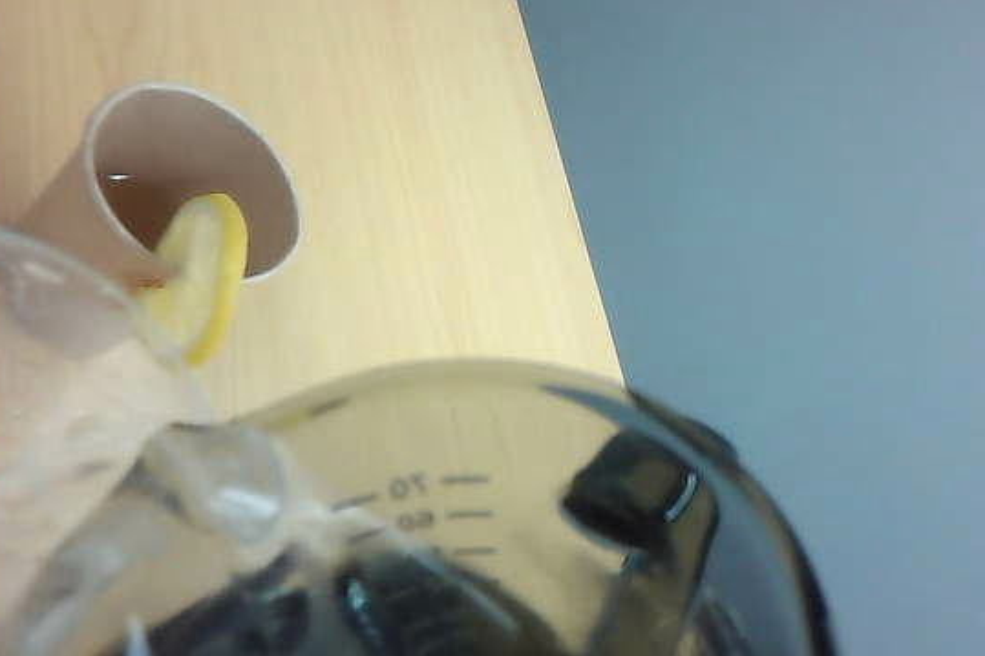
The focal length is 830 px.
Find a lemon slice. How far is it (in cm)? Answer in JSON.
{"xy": [205, 240], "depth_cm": 24.8}
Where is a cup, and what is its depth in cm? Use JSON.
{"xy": [161, 145], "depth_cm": 30.3}
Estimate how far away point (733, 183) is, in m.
1.84
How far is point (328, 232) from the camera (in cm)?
45.4
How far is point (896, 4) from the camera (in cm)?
167.8
